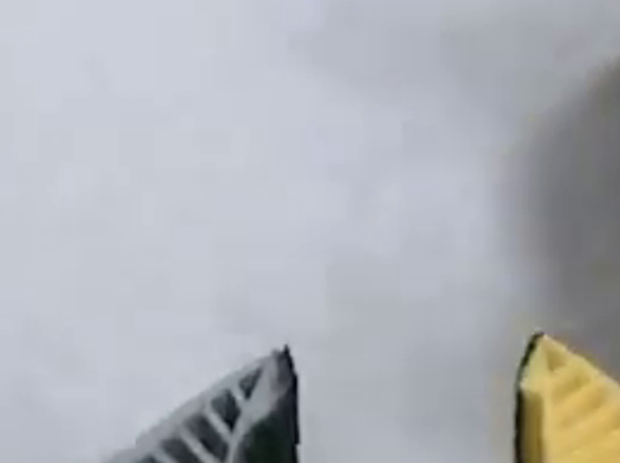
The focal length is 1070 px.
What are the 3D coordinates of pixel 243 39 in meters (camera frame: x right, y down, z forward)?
(-0.018, -0.053, 0.296)

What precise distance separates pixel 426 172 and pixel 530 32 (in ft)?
0.156

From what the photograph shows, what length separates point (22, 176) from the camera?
292 mm

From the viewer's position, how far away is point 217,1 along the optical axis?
30.7cm

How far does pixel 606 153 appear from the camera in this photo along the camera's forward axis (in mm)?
242

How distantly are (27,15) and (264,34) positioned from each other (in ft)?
0.272

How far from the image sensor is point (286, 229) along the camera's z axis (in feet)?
0.843

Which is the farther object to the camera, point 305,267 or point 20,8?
point 20,8

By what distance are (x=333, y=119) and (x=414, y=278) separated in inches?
2.09

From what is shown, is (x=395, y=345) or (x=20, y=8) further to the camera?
(x=20, y=8)

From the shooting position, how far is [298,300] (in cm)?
24.6

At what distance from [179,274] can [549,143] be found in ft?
0.306

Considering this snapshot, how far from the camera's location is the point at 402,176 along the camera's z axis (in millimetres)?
256

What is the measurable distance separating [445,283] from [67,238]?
99 millimetres

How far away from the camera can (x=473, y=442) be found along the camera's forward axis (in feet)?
0.708

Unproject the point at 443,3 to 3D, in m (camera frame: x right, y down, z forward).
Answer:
(0.035, -0.061, 0.280)

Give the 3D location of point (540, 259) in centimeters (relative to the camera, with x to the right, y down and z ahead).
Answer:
(5.1, 0.6, 23.3)

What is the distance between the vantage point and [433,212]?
9.75 inches

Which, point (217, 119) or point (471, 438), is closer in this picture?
point (471, 438)

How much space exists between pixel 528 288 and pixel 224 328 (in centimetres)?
6.9

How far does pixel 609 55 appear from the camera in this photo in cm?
25.7
